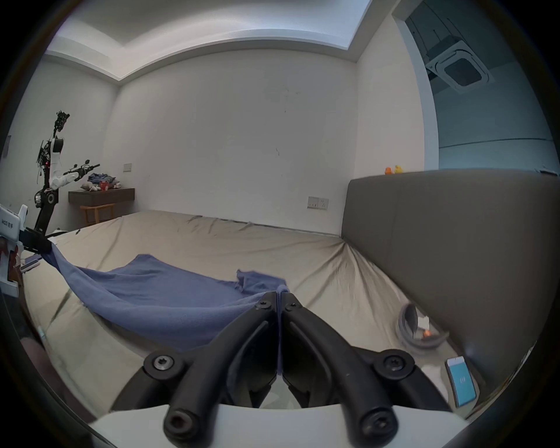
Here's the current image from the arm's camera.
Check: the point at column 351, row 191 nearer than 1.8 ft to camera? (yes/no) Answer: no
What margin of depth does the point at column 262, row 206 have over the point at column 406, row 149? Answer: 2.5 ft
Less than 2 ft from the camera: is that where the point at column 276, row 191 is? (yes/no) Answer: no
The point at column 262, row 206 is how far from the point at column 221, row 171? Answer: 1.6 ft
